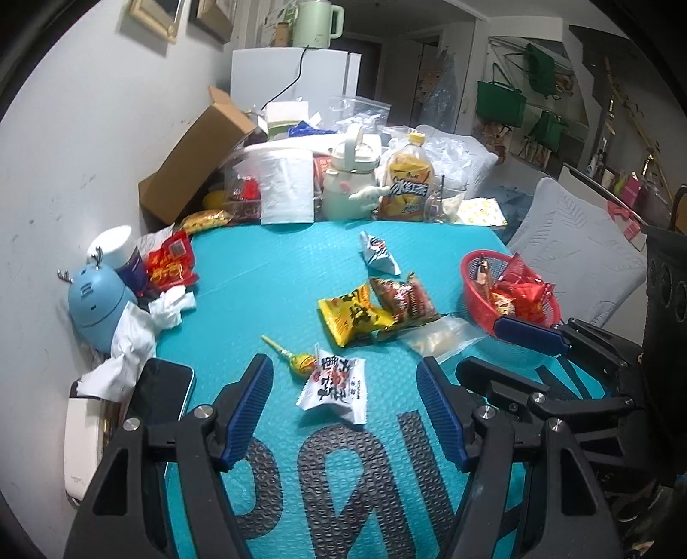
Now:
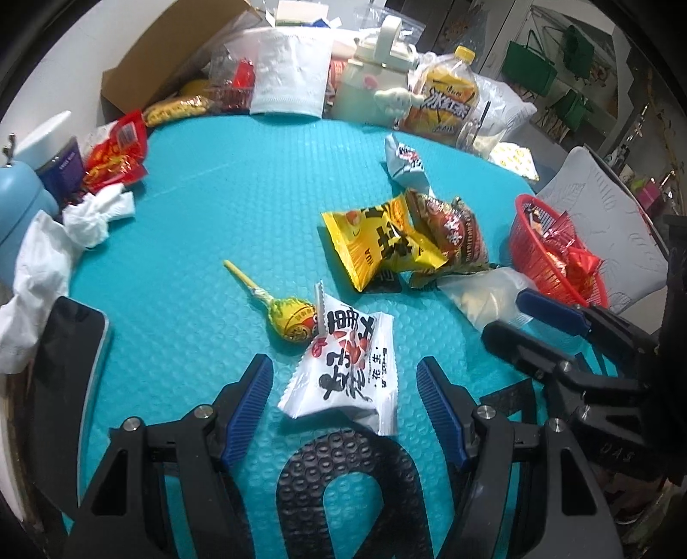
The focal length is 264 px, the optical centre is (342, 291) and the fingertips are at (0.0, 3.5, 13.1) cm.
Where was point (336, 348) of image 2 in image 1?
[326, 375]
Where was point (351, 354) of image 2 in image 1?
[334, 378]
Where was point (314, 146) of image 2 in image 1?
[310, 248]
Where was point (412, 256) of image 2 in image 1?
[372, 321]
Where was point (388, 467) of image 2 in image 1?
[365, 446]
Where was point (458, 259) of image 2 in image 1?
[406, 318]
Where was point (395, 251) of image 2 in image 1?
[361, 320]
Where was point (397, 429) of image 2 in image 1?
[368, 423]
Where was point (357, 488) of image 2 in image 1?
[345, 458]
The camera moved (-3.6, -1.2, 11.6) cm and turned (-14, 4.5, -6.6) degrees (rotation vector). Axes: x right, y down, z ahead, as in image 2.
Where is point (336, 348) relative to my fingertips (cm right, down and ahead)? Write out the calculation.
Same point in image 1: (326, 375)
Lens distortion: too large to triangulate
Estimated depth ≈ 12.3 cm
Right of the camera = (x - centre x) * depth / focal length = (336 - 342) * 12.3 / 264 = -0.3 cm
Down from the camera = (y - centre y) * depth / focal length = (348 - 291) * 12.3 / 264 = 2.7 cm
Offset = (right, down, depth) - fingertips = (-0.3, 2.7, 12.3) - (0.0, 3.5, 13.1) = (-0.3, -0.8, -0.8) cm
Between the fingers? yes
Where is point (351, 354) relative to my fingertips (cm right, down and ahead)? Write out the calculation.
Same point in image 1: (334, 378)
Lens distortion: too large to triangulate
Estimated depth ≈ 12.5 cm
Right of the camera = (x - centre x) * depth / focal length = (351 - 342) * 12.5 / 264 = 0.4 cm
Down from the camera = (y - centre y) * depth / focal length = (354 - 291) * 12.5 / 264 = 3.0 cm
Offset = (right, down, depth) - fingertips = (0.4, 3.0, 12.5) - (0.0, 3.5, 13.1) = (0.4, -0.5, -0.6) cm
Between the fingers? yes
